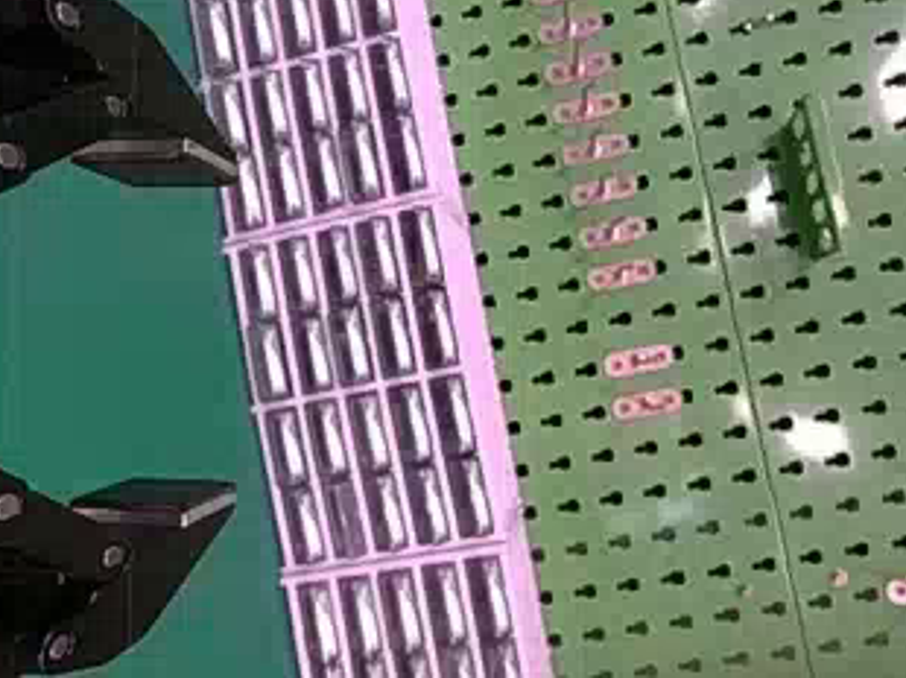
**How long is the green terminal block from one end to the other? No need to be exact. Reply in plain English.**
6in end to end.

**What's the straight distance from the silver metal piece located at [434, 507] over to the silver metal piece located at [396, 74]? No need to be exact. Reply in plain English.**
16in or so.

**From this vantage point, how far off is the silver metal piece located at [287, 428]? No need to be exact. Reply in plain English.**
It's roughly 24in from the lens.

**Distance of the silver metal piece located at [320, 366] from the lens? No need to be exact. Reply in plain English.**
24in or so.

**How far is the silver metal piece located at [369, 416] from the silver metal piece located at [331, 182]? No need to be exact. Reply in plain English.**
My estimate is 9in.

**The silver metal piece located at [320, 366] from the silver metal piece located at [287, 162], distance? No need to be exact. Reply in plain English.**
approx 8in

